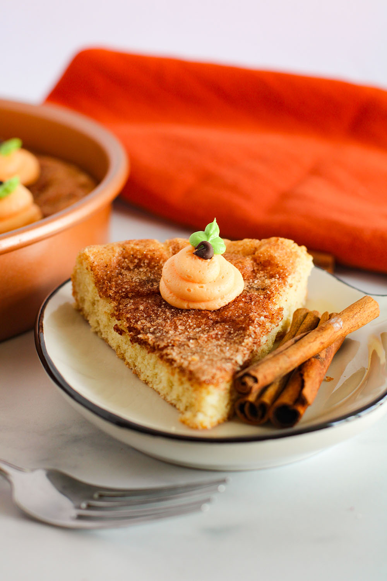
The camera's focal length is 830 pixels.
The length of the cinnamon stick at (x=307, y=345) is about 70mm.
The real-world width of the cinnamon stick at (x=307, y=345) is close to 10mm.
The estimated width of the slice of cake is 94mm.
